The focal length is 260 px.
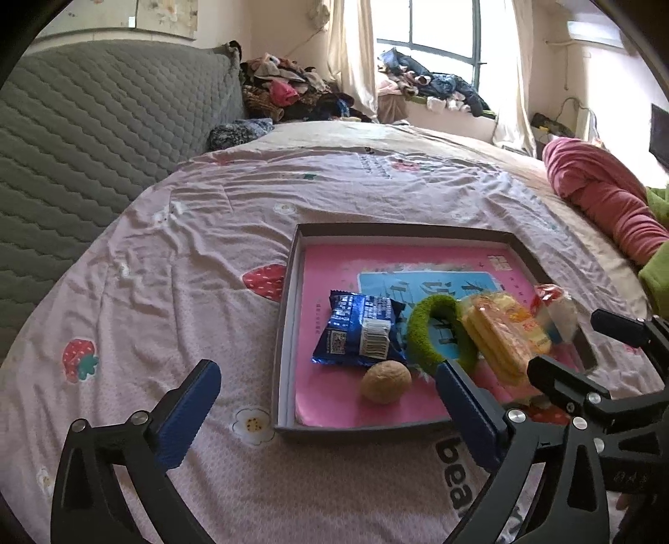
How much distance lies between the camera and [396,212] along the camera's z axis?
0.363 m

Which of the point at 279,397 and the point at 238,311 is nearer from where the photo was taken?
the point at 279,397

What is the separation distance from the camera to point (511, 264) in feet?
0.936

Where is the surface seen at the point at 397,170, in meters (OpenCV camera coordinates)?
(0.149, -0.257, 0.517)

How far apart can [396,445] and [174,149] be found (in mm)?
936

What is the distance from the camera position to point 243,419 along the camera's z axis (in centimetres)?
16.4

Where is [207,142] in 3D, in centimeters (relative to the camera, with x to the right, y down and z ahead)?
(-49.4, -58.0, 83.8)

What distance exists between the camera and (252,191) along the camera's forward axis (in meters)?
0.412

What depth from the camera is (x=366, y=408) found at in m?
0.171

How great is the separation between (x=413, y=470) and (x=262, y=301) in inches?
7.85

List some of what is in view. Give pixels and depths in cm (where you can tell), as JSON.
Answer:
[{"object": "red blanket roll", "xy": [606, 201]}, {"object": "pink strawberry-print bedsheet", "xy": [188, 272], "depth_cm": 27.4}, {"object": "walnut", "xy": [385, 383], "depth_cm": 15.9}, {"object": "grey quilted headboard", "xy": [84, 138]}]

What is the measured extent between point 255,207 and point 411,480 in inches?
15.39

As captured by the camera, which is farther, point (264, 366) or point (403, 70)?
point (403, 70)

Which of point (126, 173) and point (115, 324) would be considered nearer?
point (115, 324)

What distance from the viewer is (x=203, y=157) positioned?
58.2cm

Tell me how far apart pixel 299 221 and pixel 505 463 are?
13.48 inches

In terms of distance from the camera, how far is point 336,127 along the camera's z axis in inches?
42.88

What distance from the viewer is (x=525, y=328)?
0.598 feet
